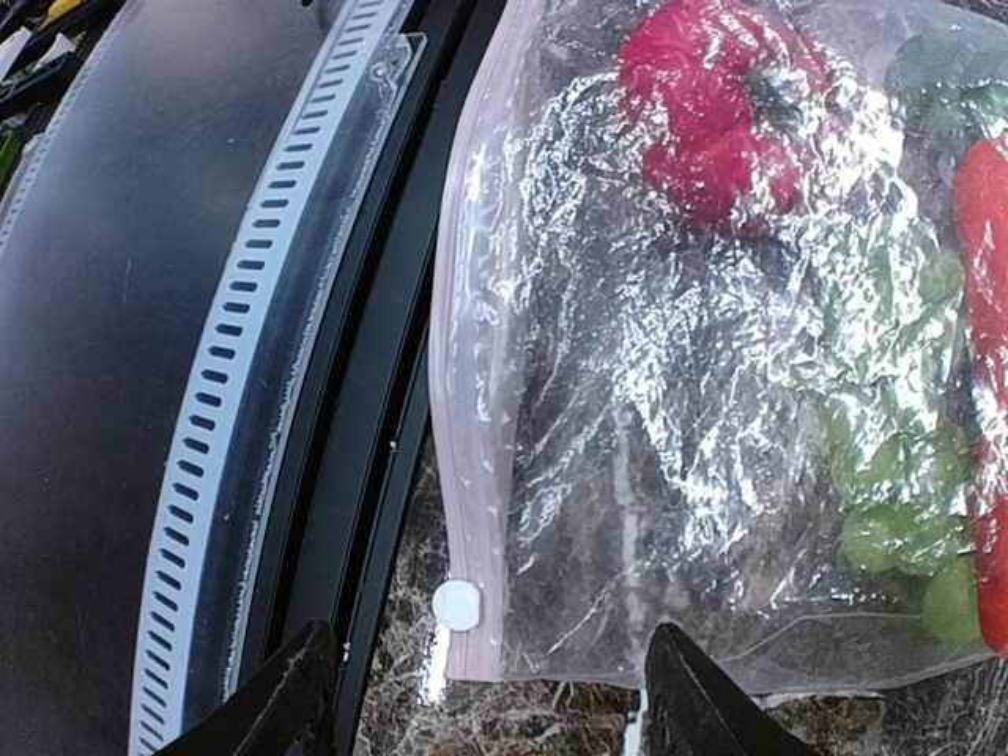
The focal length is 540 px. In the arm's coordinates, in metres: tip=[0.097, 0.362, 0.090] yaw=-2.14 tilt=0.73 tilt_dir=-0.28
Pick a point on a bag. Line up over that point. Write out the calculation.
Bag: pixel (709, 366)
Where the gripper would land: (551, 593)
Gap right in the picture ≈ 0.055 m
Gap up in the picture ≈ 0.073 m
Picture right, in the arm's axes = (cos(yaw), sin(yaw)) = (cos(-2.14), sin(-2.14)) = (-0.539, -0.842)
Picture up, in the arm's axes = (-sin(yaw), cos(yaw)) = (0.842, -0.539)
Move = gap right × picture right + gap up × picture up = 0.055 × (-0.539, -0.842) + 0.073 × (0.842, -0.539) = (0.032, -0.086) m
Goal = tip + move = (0.097, 0.362) + (0.032, -0.086) = (0.129, 0.276) m
Length of the move = √(0.032² + (-0.086)²) = 0.092 m
Lined up before the move (within 0.02 m)? 0.092 ≥ 0.02, so no
